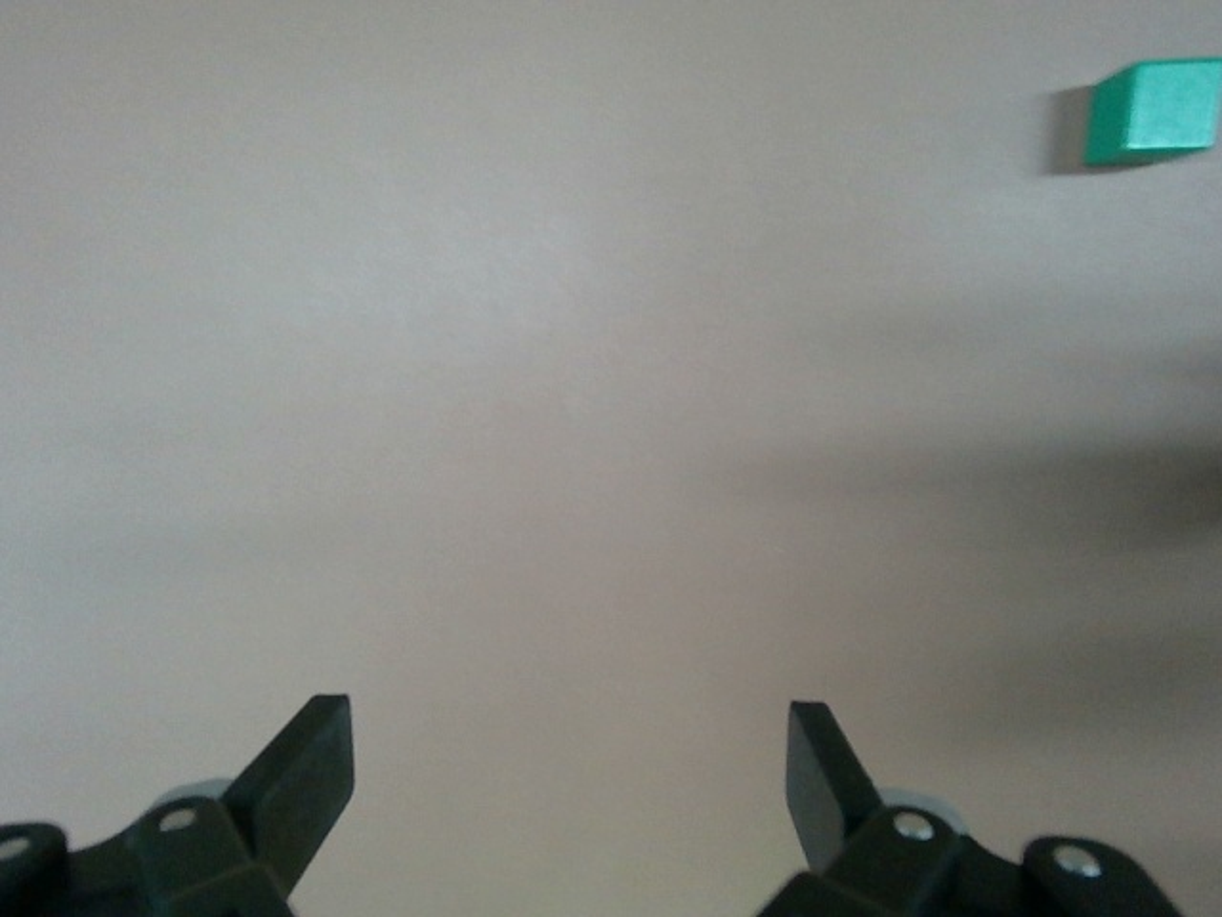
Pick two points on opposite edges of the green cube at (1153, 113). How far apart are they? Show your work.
Actual size ≈ 5.4 cm
Edges: (1151, 62), (1155, 159)
Size in pixels = sqrt((1155 - 1151)^2 + (159 - 62)^2) = 97 px
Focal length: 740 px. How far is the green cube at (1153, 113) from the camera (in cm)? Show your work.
Distance from the camera = focal length * actual size / size in pixels = 740 * 5.4 / 97 = 41.2 cm
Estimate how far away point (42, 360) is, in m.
0.596
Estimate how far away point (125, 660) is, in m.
0.651
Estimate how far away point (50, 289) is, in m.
0.582
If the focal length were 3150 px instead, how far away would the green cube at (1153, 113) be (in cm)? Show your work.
Distance from the camera = focal length * actual size / size in pixels = 3150 * 5.4 / 97 = 175.4 cm
